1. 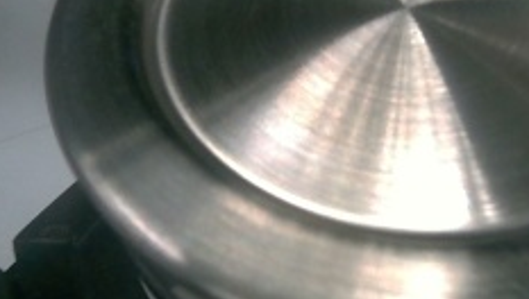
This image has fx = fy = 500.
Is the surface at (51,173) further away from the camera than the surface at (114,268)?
yes
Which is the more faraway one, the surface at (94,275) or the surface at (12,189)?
surface at (12,189)
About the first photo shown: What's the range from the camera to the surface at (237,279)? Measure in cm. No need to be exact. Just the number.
6
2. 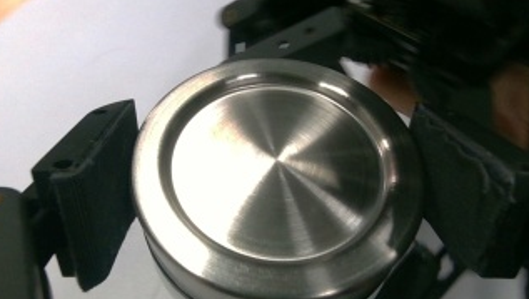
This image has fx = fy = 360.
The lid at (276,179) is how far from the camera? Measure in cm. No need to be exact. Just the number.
8
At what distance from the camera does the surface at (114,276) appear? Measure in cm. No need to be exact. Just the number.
22
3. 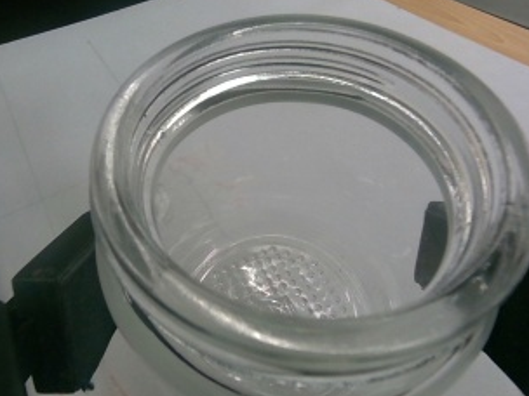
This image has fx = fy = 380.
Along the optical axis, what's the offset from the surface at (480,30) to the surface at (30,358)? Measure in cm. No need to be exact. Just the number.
-35
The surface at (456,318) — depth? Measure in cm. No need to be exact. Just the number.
6
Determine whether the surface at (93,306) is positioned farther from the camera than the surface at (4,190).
no
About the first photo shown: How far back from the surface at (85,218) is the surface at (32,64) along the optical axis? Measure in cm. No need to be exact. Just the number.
20
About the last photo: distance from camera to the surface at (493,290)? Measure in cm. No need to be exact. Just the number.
7
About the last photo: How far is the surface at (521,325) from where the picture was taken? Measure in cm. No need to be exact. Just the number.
7
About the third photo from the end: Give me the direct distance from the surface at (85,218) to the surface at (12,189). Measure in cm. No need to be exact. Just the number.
17
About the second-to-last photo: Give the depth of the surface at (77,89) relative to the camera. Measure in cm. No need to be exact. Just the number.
31
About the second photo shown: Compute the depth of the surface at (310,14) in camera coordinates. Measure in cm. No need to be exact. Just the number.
14
